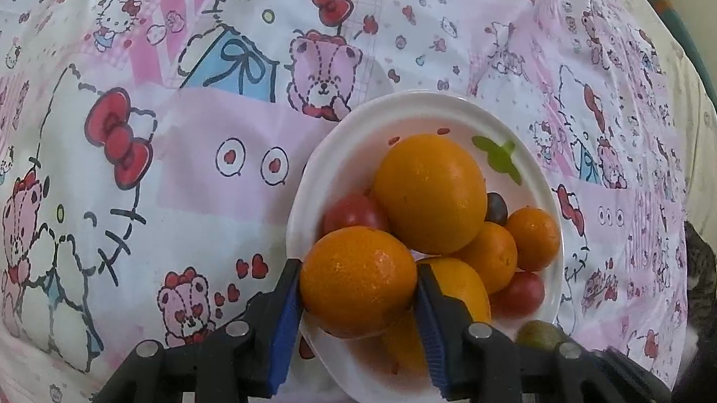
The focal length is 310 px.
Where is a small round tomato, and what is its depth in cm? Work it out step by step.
Pixel: (356, 208)
Endpoints: (324, 214), (383, 211)
Size in pixels = sqrt((383 - 324)^2 + (214 - 211)^2) = 59 px
Physical size: about 2.7 cm
Depth = focal length * physical size / size in pixels = 310 * 2.7 / 59 = 14.2 cm
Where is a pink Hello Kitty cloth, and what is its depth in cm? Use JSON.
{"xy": [185, 28], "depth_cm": 13.7}
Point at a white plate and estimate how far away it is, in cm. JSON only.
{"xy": [343, 167], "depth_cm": 15.5}
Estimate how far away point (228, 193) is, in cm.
13.3
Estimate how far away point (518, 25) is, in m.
0.245
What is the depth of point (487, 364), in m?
0.061
